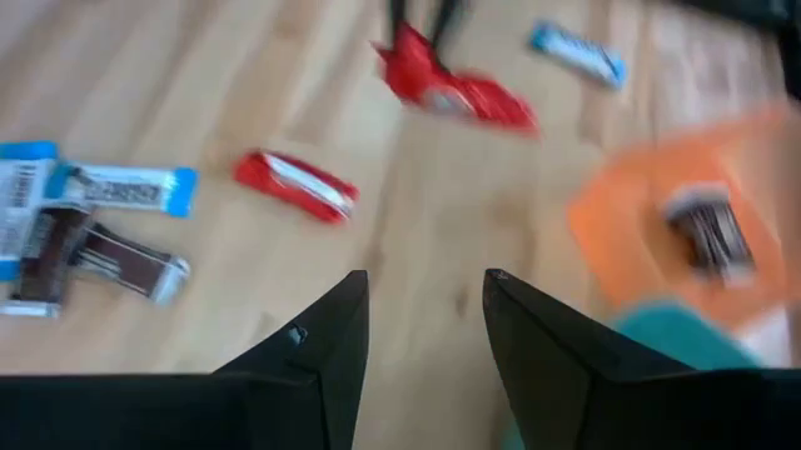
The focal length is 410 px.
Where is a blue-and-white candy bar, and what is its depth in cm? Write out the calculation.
Location: (555, 41)
Edges: (535, 30), (626, 76)
Size in the image = sqrt((626 - 535)**2 + (76 - 30)**2) = 102 px
True size ~ 9.4 cm
Depth = focal length * true size / size in the image = 410 * 9.4 / 102 = 37.8 cm
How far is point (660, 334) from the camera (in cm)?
23.7
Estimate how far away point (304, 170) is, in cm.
28.4
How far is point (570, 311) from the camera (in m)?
0.079
